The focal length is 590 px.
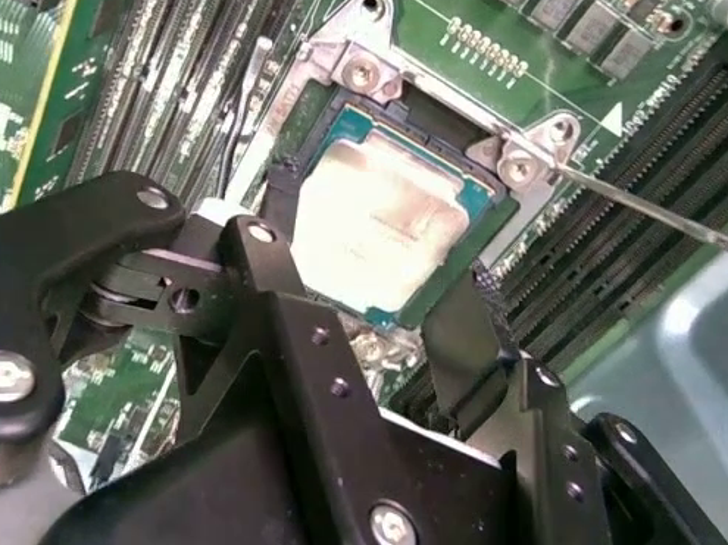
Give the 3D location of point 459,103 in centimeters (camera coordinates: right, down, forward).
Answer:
(2.2, -4.0, 14.1)

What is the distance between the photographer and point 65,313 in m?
0.079

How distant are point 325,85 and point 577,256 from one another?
0.276ft

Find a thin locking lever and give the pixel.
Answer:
(684, 224)

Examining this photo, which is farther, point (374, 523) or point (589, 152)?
point (589, 152)

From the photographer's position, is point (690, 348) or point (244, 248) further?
point (690, 348)

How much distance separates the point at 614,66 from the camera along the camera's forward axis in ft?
0.447

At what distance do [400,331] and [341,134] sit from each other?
0.216ft

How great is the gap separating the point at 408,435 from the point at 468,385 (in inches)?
1.76

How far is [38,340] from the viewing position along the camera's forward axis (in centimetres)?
6.4

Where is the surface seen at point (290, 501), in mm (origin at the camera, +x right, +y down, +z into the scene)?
(-8, 26, 65)

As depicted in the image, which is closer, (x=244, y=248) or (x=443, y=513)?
(x=443, y=513)

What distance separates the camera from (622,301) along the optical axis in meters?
0.177

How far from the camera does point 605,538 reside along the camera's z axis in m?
0.079

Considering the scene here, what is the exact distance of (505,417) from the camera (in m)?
0.108

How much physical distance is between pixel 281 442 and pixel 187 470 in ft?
0.044

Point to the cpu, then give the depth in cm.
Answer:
[397, 218], 15.3 cm

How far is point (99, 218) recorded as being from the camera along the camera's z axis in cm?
8.9

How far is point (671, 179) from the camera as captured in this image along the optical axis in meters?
0.155
